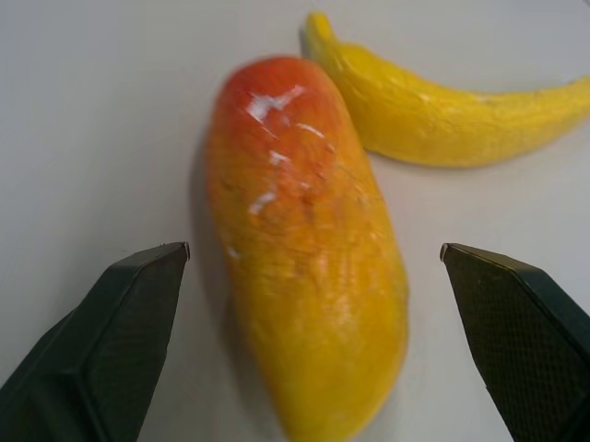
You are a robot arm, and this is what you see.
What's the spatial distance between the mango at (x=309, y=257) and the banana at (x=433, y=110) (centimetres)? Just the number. 9.1
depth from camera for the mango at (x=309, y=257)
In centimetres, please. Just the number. 8.8
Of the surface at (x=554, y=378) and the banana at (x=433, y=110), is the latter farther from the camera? Yep
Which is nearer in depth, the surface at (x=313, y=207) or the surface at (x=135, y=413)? surface at (x=135, y=413)
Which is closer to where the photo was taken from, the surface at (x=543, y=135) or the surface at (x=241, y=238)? surface at (x=241, y=238)
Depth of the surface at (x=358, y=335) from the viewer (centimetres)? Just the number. 8.7
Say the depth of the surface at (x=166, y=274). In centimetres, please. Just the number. 8.5
